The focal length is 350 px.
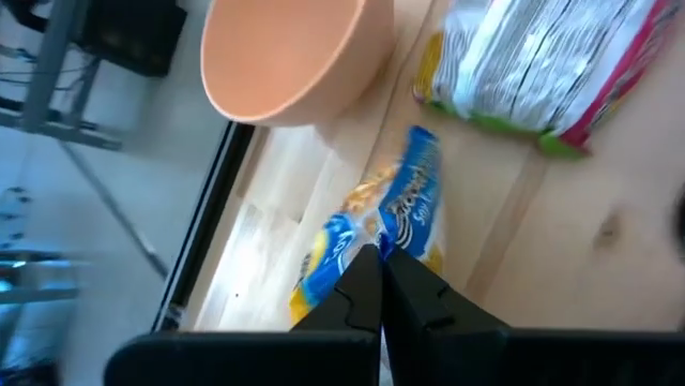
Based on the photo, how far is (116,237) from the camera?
7.994 feet

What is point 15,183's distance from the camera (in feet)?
12.677

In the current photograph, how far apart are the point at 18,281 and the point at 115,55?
1892 millimetres

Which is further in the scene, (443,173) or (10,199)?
(10,199)

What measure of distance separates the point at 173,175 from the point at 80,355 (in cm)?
160.9

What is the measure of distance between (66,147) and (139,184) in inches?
63.22

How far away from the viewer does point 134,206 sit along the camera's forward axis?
2.343 metres

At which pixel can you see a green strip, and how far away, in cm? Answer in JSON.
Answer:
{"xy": [501, 124], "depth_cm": 17.7}

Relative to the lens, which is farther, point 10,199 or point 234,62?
point 10,199

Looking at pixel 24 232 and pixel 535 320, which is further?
pixel 24 232

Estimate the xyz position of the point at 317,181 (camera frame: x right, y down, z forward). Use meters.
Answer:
(-0.022, -0.011, 0.271)

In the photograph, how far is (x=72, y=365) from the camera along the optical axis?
2.553 m

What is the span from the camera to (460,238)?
0.201m

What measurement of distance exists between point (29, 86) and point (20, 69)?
47.6cm

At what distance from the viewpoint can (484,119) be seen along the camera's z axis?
183 millimetres

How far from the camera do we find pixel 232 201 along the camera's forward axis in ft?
1.076

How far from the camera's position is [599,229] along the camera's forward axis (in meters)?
0.164

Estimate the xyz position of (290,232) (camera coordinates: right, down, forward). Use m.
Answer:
(-0.044, 0.029, 0.280)
